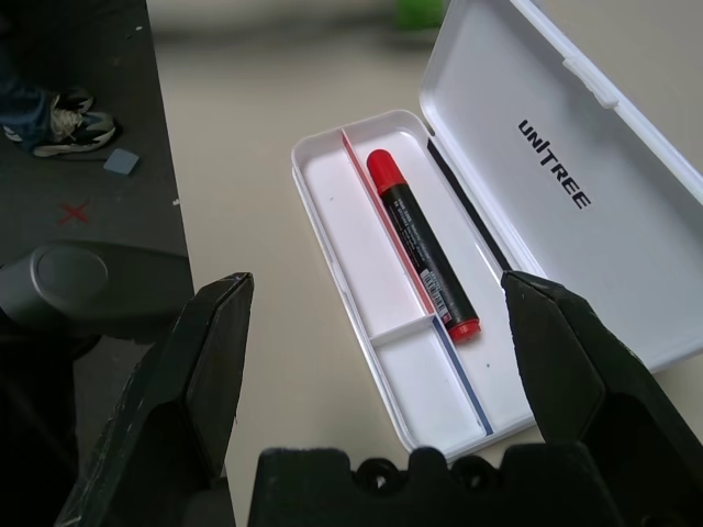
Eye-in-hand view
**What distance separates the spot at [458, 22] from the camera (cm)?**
Approx. 22.9 cm.

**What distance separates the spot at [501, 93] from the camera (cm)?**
Approx. 21.5 cm.

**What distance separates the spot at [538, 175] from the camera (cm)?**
Approx. 20.4 cm.

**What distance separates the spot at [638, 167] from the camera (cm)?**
Approx. 15.7 cm.

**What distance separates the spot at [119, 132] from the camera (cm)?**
Approx. 133.1 cm.

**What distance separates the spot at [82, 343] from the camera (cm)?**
Approx. 39.4 cm.

